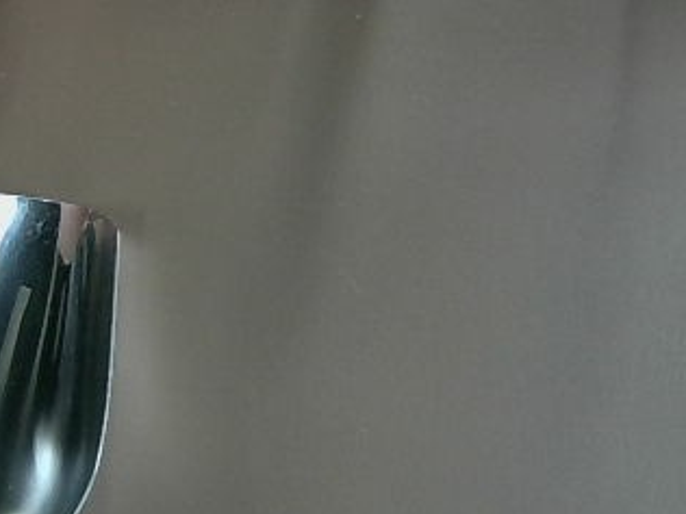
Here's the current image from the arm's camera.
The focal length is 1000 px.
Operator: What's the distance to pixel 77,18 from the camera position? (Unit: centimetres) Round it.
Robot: Depth: 39 cm.
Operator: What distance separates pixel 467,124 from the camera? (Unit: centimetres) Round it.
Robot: It's about 38 cm away.
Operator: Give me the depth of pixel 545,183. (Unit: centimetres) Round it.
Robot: 38 cm, roughly.
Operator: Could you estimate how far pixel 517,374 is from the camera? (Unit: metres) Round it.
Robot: The depth is 0.36 m.
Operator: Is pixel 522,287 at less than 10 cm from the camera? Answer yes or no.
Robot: no
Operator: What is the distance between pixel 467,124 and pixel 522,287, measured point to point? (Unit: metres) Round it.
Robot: Estimated: 0.06 m.
